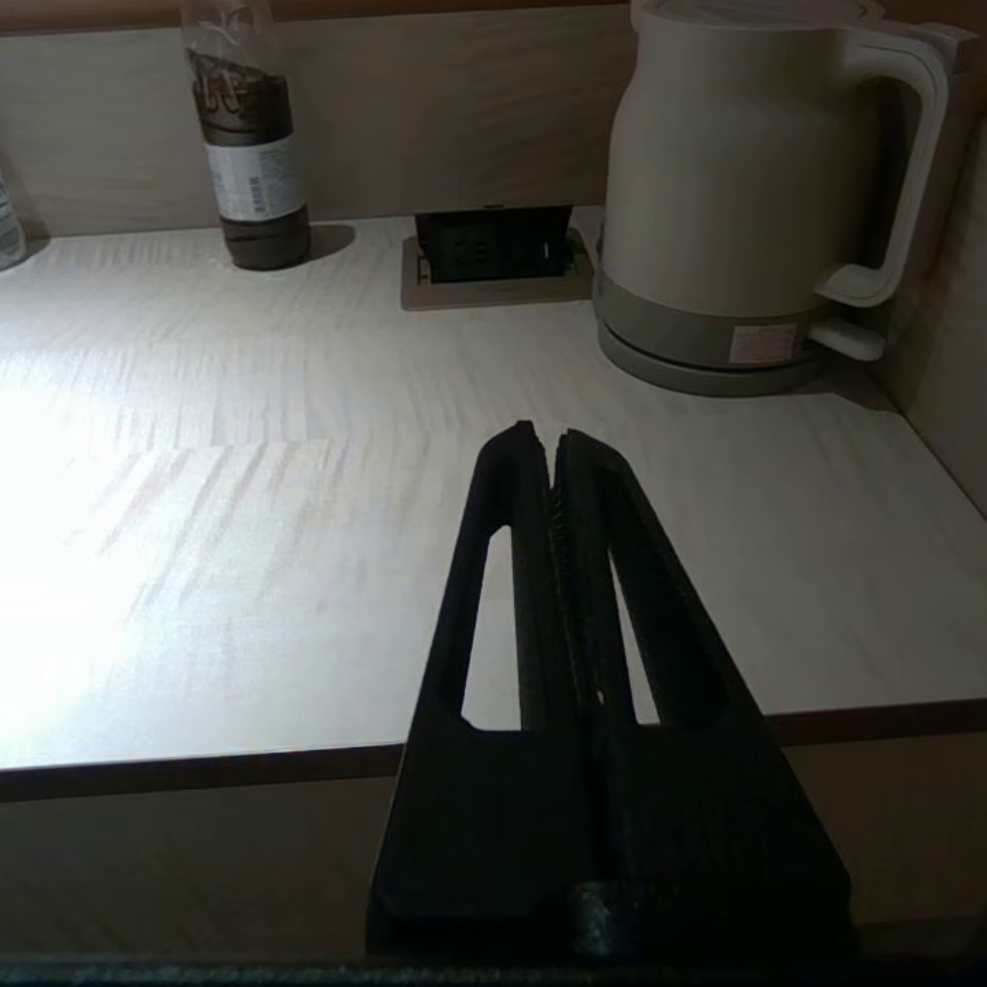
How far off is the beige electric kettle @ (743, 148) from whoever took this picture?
42.4 cm
